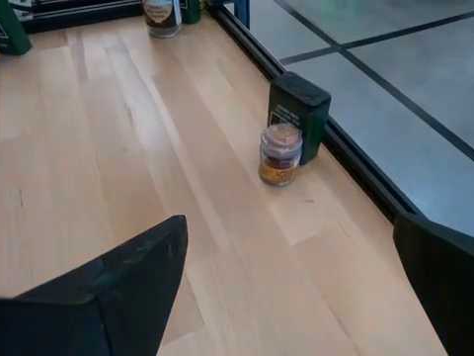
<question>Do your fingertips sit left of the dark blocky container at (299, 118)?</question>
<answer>yes</answer>
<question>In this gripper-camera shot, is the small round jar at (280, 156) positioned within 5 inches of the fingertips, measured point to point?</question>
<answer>no</answer>
